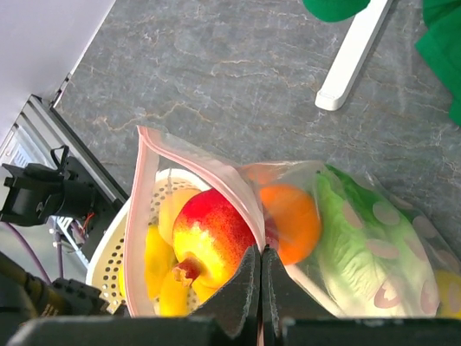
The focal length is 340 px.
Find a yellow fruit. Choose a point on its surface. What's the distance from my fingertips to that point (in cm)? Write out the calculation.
Where the fingertips would meet: at (262, 256), depth ~ 14.9 cm
Yellow fruit: at (173, 297), depth ~ 45.9 cm
Ahead = object depth - fingertip depth = 45.9 - 14.9 = 31.0 cm
Right of the fingertips ~ -12.5 cm
Down from the fingertips ~ 9.9 cm
Distance = sqrt(ahead**2 + right**2 + down**2) = sqrt(31.0**2 + (-12.5)**2 + 9.9**2) = 34.9 cm
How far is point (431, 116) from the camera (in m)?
0.383
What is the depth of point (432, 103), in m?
0.384
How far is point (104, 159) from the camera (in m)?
0.599
